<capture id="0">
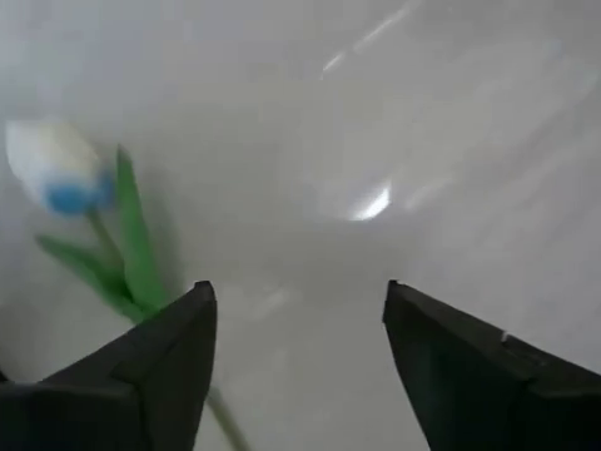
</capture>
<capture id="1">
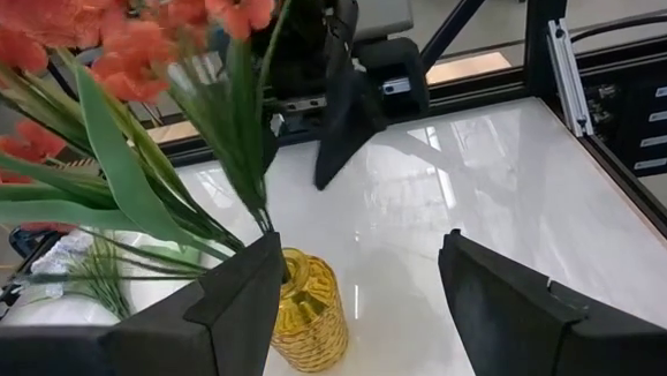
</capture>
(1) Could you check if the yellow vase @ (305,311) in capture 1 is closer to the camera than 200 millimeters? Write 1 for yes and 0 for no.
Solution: 0
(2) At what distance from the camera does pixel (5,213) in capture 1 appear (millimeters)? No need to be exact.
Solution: Pixel (5,213) in capture 1 sits about 135 millimeters away.
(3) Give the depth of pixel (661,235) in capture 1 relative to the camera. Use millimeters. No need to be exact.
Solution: Approximately 332 millimeters.
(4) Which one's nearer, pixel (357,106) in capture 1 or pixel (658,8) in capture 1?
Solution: Pixel (357,106) in capture 1 sits closer.
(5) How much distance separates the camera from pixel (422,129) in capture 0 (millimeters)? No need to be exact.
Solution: It's 204 millimeters away.
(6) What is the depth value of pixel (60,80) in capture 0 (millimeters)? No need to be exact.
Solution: That's 192 millimeters.
